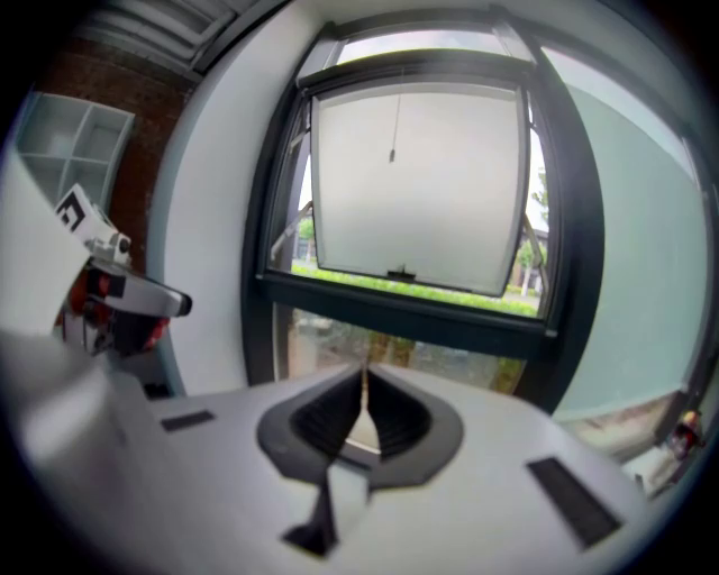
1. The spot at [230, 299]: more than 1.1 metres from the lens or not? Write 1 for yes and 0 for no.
0
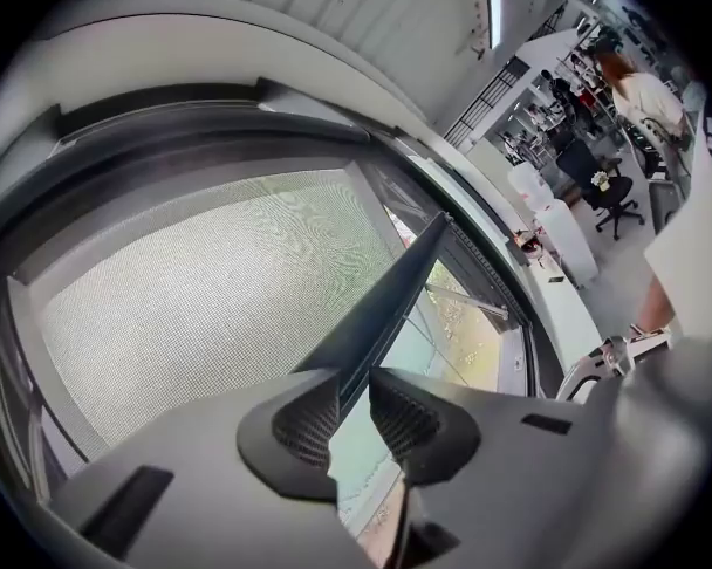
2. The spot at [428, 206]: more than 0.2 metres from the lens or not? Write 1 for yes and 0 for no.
1
